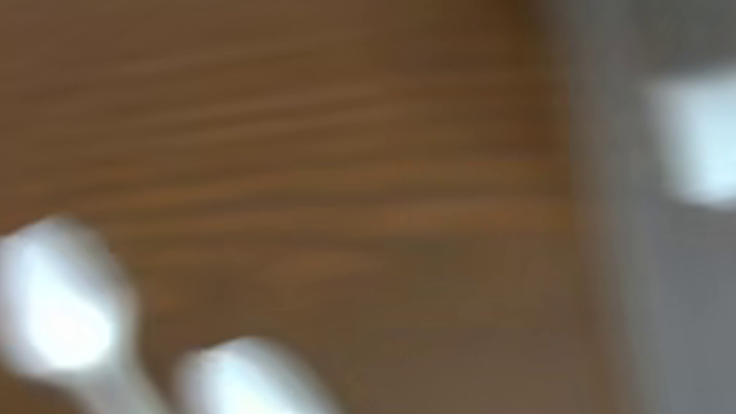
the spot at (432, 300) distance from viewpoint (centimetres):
34.4
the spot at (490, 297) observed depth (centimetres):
33.8
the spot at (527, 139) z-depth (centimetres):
34.4
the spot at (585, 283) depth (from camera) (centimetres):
33.0
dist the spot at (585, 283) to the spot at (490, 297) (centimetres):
3.5
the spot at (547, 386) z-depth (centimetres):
32.8
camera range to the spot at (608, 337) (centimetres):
32.5
